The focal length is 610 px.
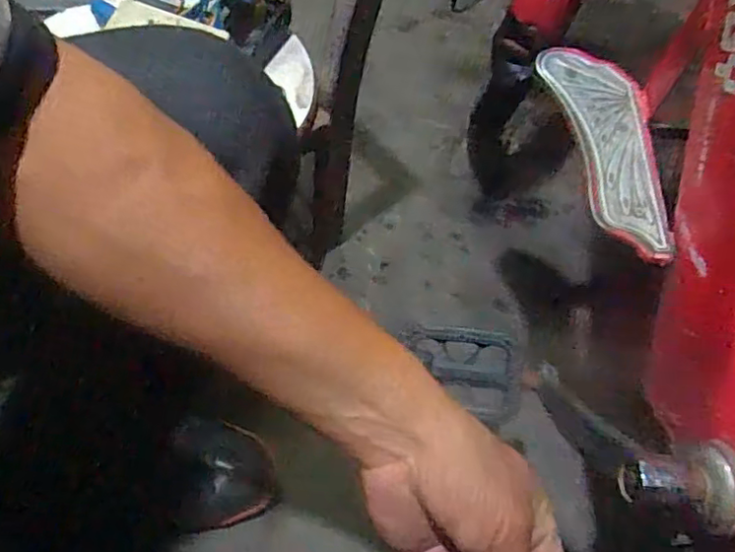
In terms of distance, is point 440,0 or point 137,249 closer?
point 137,249

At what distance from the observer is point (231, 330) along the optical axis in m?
0.257

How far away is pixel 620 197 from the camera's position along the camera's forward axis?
1.357 feet

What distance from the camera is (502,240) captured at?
80.3cm

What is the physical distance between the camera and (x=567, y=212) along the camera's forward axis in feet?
2.665

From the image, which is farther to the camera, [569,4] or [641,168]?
[569,4]

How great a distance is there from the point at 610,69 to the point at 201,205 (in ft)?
1.183

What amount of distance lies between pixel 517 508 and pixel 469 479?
0.026 meters

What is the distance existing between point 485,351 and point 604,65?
9.40 inches

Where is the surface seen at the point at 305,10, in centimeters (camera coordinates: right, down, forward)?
(-12.1, -52.0, 119.3)

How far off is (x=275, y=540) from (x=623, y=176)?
0.442 meters

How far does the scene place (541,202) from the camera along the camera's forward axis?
0.826 m

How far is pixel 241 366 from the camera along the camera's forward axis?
27.1 cm

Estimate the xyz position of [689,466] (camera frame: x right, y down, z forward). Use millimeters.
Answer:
(168, 100, 319)

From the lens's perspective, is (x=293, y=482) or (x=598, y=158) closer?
(x=598, y=158)

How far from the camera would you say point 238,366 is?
27.1 cm

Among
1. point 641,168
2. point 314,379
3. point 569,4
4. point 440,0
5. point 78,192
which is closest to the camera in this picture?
point 78,192

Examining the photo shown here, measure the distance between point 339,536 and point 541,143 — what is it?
592mm

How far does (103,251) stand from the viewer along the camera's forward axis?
239mm

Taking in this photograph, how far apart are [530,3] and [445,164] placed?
319mm

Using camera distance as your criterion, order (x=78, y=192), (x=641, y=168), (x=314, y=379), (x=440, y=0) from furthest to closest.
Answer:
(x=440, y=0) → (x=641, y=168) → (x=314, y=379) → (x=78, y=192)

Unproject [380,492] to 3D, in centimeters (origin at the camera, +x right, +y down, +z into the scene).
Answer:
(0.6, 10.3, 28.9)

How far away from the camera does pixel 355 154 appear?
0.860 m
